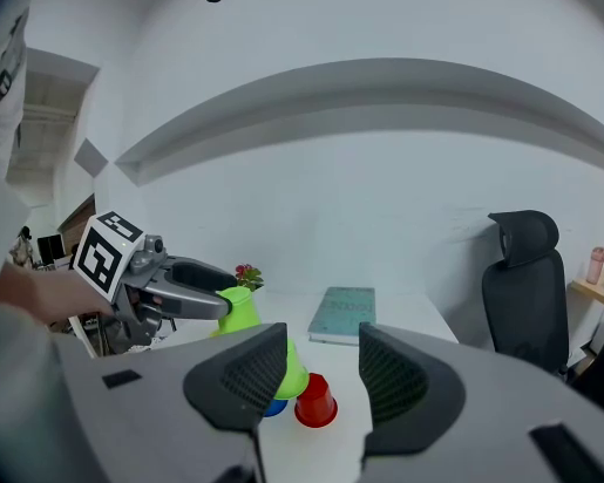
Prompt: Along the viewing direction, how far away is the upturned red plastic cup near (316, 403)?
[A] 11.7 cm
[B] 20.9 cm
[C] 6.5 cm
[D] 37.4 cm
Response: B

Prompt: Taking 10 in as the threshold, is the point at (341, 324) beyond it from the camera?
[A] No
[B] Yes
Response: B

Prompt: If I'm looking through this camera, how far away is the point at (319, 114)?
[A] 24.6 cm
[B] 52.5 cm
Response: B

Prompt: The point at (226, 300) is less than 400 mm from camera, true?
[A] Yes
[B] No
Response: A

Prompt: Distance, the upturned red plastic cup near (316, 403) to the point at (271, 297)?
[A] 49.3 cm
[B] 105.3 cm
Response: A

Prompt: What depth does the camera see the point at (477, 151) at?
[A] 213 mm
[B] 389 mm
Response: B

